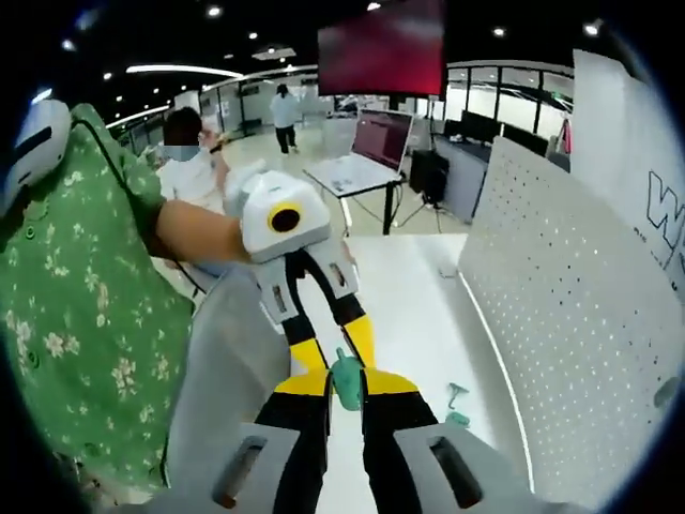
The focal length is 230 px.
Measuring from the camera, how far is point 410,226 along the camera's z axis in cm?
210.0

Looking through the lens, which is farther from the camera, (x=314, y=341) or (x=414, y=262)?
(x=414, y=262)

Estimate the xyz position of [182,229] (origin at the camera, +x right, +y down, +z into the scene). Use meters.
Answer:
(-0.228, -0.049, 0.254)

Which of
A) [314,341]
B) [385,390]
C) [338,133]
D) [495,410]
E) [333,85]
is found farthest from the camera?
[338,133]

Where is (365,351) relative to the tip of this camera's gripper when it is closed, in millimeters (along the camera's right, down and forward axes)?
(3, 10, 35)

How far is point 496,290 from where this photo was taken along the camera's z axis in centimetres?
39.9

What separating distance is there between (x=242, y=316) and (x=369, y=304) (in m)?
0.27

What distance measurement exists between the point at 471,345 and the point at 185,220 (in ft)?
1.84

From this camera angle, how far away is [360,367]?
15.8 centimetres

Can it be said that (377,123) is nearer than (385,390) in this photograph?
No

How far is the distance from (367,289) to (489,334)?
1.010 feet

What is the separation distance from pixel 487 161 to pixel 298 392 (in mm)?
2225

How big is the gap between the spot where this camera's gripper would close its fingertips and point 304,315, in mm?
71

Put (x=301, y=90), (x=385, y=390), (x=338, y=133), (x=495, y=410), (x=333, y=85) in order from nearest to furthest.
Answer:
(x=385, y=390)
(x=495, y=410)
(x=333, y=85)
(x=338, y=133)
(x=301, y=90)

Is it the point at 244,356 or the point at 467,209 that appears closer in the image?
the point at 244,356

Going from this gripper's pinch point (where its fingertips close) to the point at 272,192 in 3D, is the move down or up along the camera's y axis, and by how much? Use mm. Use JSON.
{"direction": "up", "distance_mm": 108}

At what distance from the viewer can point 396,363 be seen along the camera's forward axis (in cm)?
38.9

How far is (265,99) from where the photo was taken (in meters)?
4.53

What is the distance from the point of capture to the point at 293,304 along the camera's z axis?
179 millimetres

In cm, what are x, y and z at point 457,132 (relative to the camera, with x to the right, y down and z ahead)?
(133.9, -159.8, 214.0)

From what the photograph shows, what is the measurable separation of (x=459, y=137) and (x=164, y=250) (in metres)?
2.87

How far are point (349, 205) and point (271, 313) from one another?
2.36m

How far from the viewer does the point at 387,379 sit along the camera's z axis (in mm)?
92

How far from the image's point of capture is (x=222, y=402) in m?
0.24

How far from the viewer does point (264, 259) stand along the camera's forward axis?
0.624 ft

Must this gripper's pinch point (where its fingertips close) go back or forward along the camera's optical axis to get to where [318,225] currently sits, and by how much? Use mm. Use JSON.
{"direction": "forward", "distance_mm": 59}

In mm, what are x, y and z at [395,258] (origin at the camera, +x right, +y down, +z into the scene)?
(134, -18, 606)
